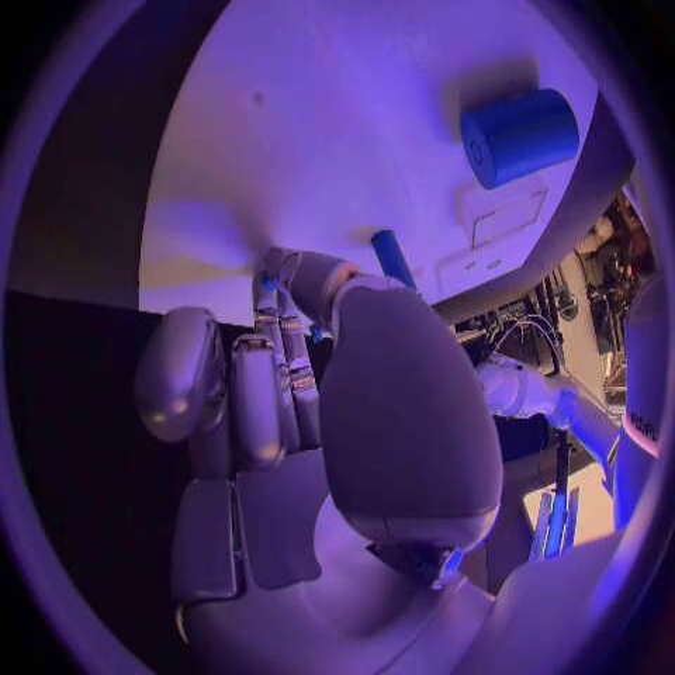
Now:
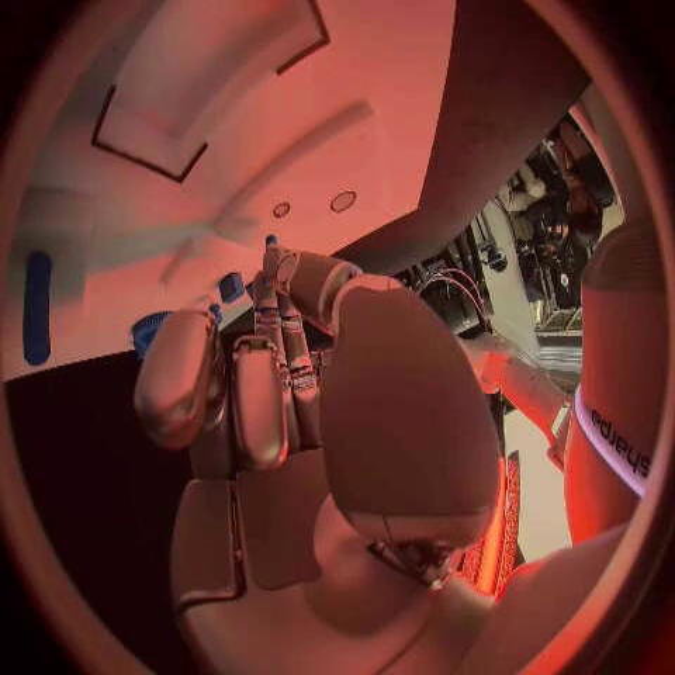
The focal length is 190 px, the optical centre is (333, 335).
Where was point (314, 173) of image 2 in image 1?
[491, 251]
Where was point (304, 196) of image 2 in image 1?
[481, 260]
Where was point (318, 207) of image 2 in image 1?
[481, 266]
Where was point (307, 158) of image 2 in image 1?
[494, 245]
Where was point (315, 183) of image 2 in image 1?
[489, 255]
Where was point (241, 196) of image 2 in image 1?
[460, 254]
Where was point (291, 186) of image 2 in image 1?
[481, 255]
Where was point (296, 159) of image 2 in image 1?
[490, 244]
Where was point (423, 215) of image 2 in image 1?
[521, 270]
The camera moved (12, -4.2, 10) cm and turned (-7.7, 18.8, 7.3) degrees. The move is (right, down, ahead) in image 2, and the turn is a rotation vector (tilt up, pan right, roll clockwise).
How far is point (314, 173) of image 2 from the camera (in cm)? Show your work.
In image 1: (491, 251)
Lens distortion: too large to triangulate
Depth by eye ~ 10.0 cm
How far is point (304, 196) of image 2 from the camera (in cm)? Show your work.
In image 1: (481, 260)
Lens distortion: too large to triangulate
Depth by eye ~ 11.5 cm
